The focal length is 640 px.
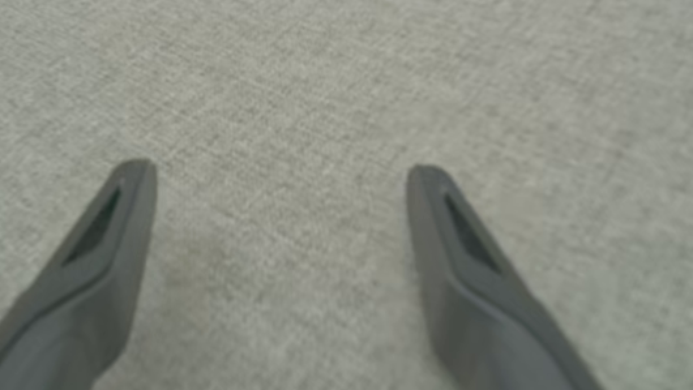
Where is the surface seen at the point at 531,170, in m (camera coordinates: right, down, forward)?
(0.033, -0.005, 0.119)

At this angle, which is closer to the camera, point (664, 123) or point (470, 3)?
point (664, 123)

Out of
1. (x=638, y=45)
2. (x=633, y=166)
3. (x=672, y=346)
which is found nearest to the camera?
(x=672, y=346)

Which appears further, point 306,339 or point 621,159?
point 621,159

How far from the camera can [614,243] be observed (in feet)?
0.349

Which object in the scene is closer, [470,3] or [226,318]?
[226,318]

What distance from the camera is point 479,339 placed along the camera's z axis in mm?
82

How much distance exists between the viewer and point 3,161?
131mm

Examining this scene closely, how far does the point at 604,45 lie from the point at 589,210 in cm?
5.2

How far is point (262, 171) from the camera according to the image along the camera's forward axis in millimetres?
123

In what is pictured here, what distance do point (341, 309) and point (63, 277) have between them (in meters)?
0.042

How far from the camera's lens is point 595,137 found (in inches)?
4.88

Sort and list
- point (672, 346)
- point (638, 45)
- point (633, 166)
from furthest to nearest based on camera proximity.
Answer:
point (638, 45), point (633, 166), point (672, 346)

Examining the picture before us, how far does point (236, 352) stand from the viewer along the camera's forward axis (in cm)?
9.7

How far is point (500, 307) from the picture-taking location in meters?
0.082

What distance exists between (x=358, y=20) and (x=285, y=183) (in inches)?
2.33

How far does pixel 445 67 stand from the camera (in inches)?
5.59

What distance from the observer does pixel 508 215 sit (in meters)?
0.112

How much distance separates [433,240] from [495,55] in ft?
0.219

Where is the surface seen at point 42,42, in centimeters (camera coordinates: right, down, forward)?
(-8.2, -4.1, 16.5)

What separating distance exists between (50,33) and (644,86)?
0.482ft

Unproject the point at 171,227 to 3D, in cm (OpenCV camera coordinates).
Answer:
(-3.2, 0.6, 11.5)

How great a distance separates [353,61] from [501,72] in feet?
0.107
